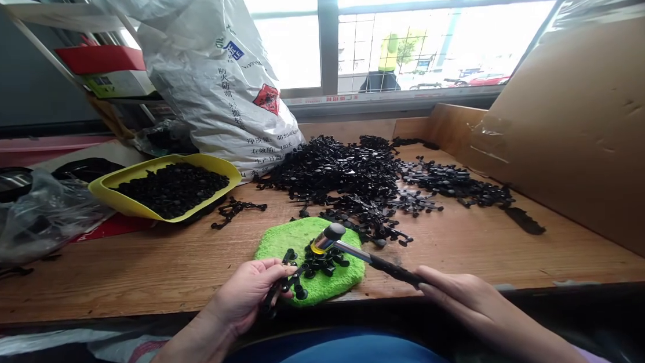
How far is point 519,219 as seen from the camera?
394mm

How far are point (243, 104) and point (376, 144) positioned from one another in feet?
1.609

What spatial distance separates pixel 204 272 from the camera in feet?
0.989

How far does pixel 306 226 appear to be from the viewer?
0.359 meters

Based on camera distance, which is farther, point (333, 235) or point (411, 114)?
point (411, 114)

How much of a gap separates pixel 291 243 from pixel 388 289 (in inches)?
7.05

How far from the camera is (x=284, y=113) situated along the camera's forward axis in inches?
23.38

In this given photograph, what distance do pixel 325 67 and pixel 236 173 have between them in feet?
2.055

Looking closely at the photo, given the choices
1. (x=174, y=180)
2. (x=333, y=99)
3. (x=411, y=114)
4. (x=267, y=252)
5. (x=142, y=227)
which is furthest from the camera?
(x=411, y=114)

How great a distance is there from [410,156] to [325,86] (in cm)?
49.9

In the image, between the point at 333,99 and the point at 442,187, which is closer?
the point at 442,187

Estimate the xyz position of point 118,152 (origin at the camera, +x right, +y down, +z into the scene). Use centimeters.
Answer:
(-68.0, -12.7, 58.3)

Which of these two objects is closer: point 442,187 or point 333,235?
point 333,235

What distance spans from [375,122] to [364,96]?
0.157 meters

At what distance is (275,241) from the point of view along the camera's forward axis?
1.066 feet

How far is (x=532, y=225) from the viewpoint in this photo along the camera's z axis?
377 mm

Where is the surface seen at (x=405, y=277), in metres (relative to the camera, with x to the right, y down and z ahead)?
(0.101, 0.157, 0.218)

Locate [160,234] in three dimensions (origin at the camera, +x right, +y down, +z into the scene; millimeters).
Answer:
(-368, 161, 387)

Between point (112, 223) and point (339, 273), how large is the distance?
573 mm

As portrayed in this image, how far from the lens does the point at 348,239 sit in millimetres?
323

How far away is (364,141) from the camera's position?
77.5 centimetres

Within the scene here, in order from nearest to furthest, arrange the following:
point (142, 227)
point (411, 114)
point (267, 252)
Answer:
point (267, 252) → point (142, 227) → point (411, 114)

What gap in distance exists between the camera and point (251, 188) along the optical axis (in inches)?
21.61
